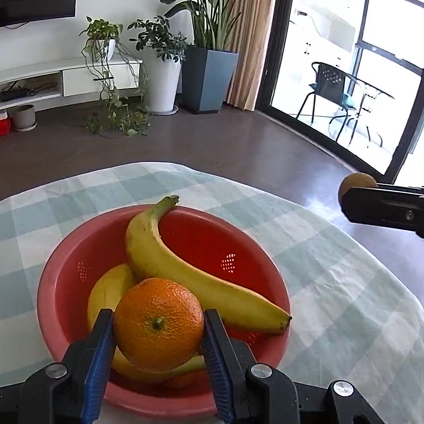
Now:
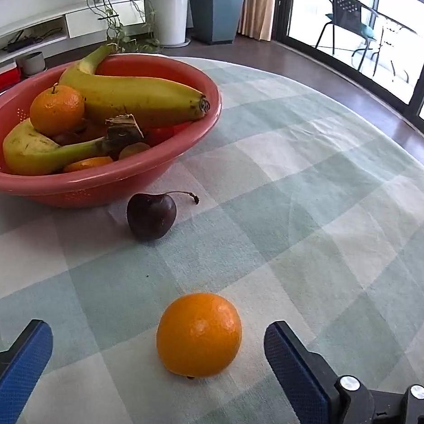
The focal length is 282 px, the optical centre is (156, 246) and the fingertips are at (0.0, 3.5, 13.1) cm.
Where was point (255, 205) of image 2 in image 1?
[297, 374]
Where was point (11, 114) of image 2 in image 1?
[72, 269]
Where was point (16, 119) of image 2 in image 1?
[77, 278]
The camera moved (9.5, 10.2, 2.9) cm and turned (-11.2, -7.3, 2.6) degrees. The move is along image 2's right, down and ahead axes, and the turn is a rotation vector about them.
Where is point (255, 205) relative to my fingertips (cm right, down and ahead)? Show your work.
In image 1: (297, 374)
Lens distortion: too large to triangulate
Depth by eye ≈ 19.6 cm
Right of the camera ≈ 7.2 cm
Down from the camera ≈ -3.0 cm
From the fingertips = (right, down, depth) - fingertips = (7.2, -3.0, 19.6) - (0.0, 3.5, 13.1) = (7.2, -6.5, 6.5) cm
Is that point where the fingertips would close? no
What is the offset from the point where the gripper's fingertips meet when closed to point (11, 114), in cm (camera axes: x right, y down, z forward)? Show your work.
In image 1: (72, 269)
Lens distortion: too large to triangulate
Depth by eye ≈ 21.7 cm
Right of the camera ≈ -13.7 cm
Down from the camera ≈ -12.4 cm
From the fingertips = (right, down, depth) - fingertips = (-13.7, -12.4, 21.7) - (0.0, 3.5, 13.1) = (-13.7, -15.9, 8.6) cm
Is that point where the fingertips would close? no
